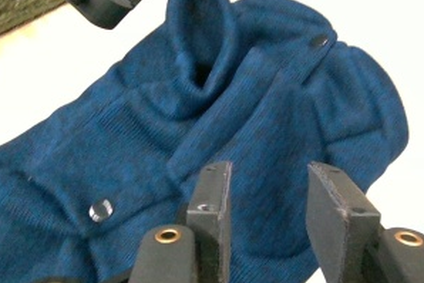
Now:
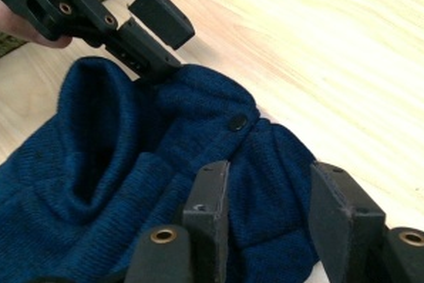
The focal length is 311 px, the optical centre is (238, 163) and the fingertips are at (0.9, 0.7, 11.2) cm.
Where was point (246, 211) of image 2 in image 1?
[332, 112]
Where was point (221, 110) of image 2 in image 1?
[303, 30]
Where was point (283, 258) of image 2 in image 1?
[365, 151]
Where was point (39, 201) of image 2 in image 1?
[144, 100]
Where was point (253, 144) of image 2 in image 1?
[334, 59]
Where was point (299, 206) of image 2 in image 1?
[377, 112]
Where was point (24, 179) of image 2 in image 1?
[130, 82]
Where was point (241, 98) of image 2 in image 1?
[320, 21]
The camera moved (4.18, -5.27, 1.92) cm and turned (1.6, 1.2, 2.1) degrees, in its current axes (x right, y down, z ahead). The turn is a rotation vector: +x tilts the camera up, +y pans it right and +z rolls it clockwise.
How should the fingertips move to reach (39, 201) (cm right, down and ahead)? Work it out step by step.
Same point in image 1: (144, 100)
Lens distortion: small
Corrected for the turn = (144, 100) rotated by (-1.6, -1.2, -2.1) degrees = (135, 112)
Parallax in x = 135 - 39 = 96 px
Pixels from centre = 135 - 238 = -103 px
Depth = (focal length × move right - pixels from centre × move ahead) / parallax = (311 × 4.18 - (-103) × 1.92) / 96 = (1299.98 - (-197.76)) / 96 = 1497.74 / 96 = 15.6 cm
Right of the camera = (x - centre x) × depth / focal length = (39 - 238) × 15.6 / 311 = -10.0 cm
Down from the camera = (y - centre y) × depth / focal length = (201 - 163) × 15.6 / 311 = 1.9 cm
From the fingertips = (right, down, depth) - fingertips = (-10.0, 1.9, 15.6) - (0.9, 0.7, 11.2) = (-10.9, 1.2, 4.4) cm
Would closing now pinch that exact spot? no
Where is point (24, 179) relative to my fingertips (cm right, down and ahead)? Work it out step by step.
Same point in image 1: (130, 82)
Lens distortion: small
Corrected for the turn = (130, 82) rotated by (-1.6, -1.2, -2.1) degrees = (121, 95)
Parallax in x = 121 - 24 = 97 px
Pixels from centre = 121 - 238 = -117 px
Depth = (focal length × move right - pixels from centre × move ahead) / parallax = (311 × 4.18 - (-117) × 1.92) / 97 = (1299.98 - (-224.64)) / 97 = 1524.62 / 97 = 15.7 cm
Right of the camera = (x - centre x) × depth / focal length = (24 - 238) × 15.7 / 311 = -10.8 cm
Down from the camera = (y - centre y) × depth / focal length = (179 - 163) × 15.7 / 311 = 0.8 cm
From the fingertips = (right, down, depth) - fingertips = (-10.8, 0.8, 15.7) - (0.9, 0.7, 11.2) = (-11.7, 0.1, 4.5) cm
Would closing now pinch that exact spot? no
